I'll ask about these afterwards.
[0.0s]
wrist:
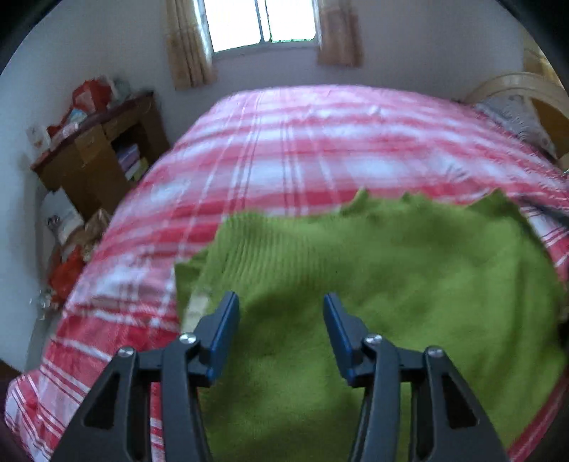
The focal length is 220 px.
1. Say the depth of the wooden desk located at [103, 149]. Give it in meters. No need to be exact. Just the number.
0.94
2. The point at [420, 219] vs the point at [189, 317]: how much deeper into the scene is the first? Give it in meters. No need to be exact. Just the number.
0.04
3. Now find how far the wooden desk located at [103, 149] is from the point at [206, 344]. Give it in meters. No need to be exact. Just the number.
1.49
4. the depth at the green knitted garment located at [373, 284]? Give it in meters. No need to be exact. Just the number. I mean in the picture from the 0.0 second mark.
0.15
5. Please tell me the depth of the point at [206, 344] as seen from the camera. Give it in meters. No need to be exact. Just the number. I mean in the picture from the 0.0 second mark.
0.08
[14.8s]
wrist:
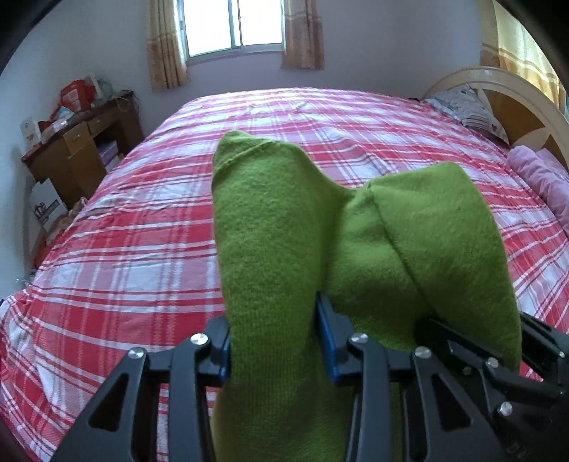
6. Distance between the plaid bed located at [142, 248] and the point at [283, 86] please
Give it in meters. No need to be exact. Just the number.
1.98
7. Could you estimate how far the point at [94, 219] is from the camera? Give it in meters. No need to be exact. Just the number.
0.26
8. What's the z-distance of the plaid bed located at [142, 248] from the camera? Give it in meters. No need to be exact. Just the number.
0.22
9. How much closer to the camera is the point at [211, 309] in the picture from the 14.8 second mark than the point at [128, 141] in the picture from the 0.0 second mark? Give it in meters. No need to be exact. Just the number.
1.18
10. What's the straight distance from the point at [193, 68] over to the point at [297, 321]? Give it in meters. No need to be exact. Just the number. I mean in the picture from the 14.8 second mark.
2.16
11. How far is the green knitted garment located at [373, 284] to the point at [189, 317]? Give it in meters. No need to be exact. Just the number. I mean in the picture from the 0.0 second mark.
0.14
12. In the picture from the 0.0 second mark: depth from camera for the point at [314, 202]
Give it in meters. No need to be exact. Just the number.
0.24
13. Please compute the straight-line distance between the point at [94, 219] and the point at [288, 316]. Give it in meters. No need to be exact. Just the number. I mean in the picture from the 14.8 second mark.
0.36
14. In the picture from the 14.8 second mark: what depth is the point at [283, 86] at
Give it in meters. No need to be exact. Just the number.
1.60
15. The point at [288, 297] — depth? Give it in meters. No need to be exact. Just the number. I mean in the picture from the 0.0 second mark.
0.15
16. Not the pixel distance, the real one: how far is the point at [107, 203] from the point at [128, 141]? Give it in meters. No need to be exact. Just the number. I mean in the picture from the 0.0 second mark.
0.70
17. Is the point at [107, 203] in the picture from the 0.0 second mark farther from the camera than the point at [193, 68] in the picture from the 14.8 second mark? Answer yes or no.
No.
